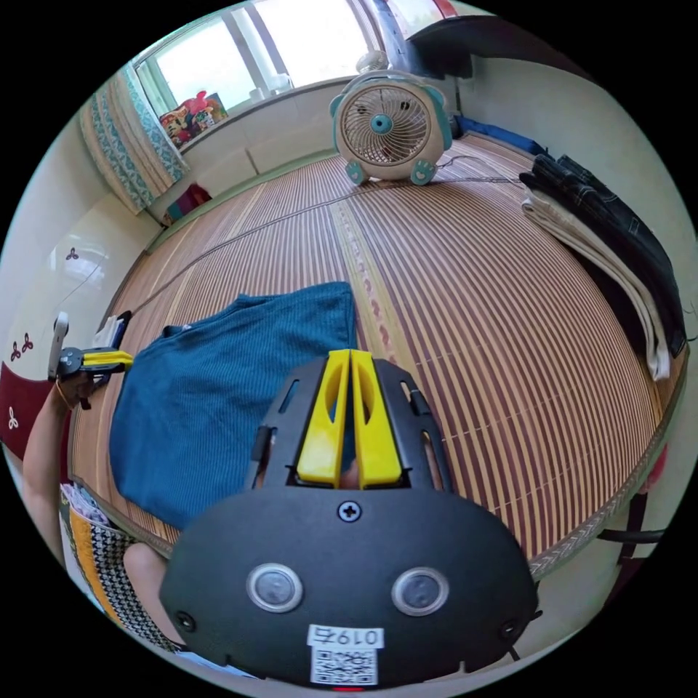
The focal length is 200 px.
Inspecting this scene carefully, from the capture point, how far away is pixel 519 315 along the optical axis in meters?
0.25

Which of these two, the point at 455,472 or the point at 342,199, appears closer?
the point at 455,472

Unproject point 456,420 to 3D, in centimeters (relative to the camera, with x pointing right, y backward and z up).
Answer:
(12.5, -21.4, -8.0)

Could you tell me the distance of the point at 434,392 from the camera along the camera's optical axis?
0.24 metres

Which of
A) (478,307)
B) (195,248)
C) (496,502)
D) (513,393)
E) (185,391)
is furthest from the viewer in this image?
(195,248)

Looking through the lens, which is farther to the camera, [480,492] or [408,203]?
[408,203]

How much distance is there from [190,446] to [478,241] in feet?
2.20

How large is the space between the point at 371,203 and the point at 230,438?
638mm

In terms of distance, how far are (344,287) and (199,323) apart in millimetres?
355

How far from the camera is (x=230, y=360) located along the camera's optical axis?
33.4cm

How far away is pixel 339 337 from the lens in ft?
0.93

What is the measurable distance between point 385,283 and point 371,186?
0.50 meters

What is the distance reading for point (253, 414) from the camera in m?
0.27

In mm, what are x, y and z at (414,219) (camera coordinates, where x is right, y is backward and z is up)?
(148, -402, 309)

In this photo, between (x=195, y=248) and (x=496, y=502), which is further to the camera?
(x=195, y=248)

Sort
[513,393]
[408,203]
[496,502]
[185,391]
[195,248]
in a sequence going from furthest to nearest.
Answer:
[195,248], [408,203], [185,391], [513,393], [496,502]

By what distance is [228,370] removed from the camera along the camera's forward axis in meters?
0.32

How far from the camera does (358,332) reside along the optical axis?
0.30 meters

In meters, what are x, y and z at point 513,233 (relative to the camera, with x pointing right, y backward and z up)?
(0.366, -0.325, 0.269)

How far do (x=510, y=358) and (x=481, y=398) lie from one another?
0.240ft

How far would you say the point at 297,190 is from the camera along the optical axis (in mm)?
720

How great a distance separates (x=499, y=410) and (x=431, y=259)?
0.27 m

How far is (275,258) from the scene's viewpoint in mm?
455
